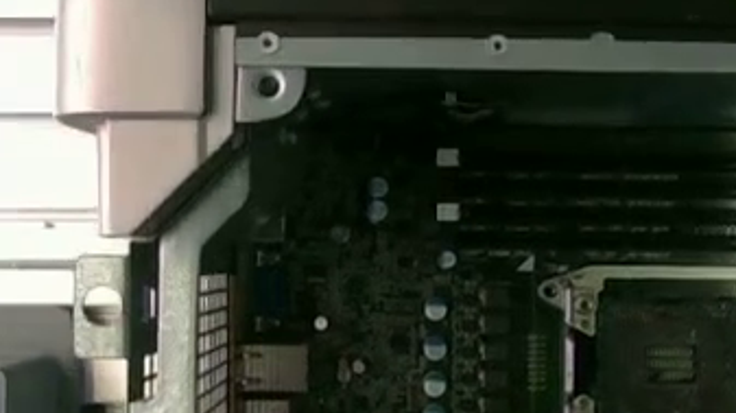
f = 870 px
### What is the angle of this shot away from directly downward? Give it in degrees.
about 6 deg

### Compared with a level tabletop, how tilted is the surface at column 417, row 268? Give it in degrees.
about 4 deg

